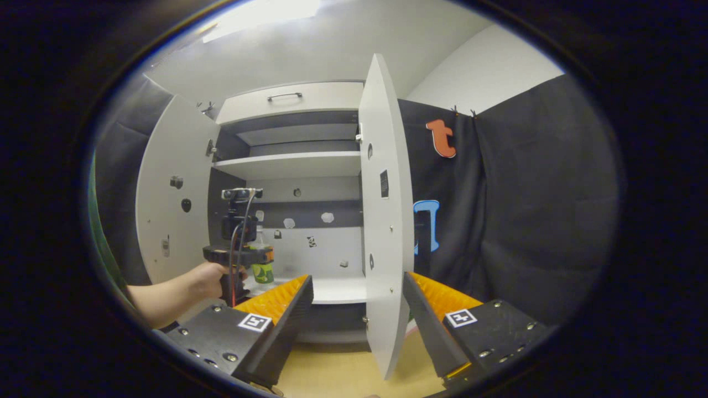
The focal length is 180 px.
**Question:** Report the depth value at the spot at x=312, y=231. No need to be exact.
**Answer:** 71 centimetres

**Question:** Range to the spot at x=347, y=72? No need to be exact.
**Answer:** 157 centimetres

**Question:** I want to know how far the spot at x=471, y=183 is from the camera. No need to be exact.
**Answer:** 88 centimetres

